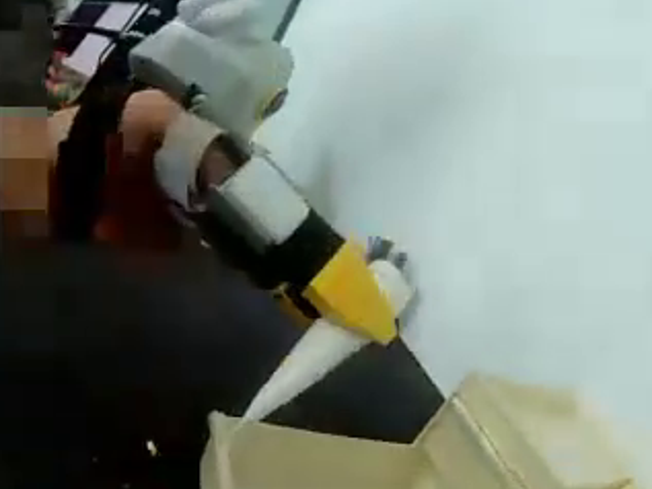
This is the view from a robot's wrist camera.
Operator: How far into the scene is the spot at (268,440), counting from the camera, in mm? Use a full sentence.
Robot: The estimated depth of the spot at (268,440) from the camera is 293 mm.
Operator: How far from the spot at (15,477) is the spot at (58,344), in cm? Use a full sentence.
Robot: The direct distance between the spot at (58,344) and the spot at (15,477) works out to 15.4 cm.
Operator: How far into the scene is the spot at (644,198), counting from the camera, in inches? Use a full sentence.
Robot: The z-distance from the camera to the spot at (644,198) is 16.6 in.
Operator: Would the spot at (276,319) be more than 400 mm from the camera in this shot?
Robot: Yes.
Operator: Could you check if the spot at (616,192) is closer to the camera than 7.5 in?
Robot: No.
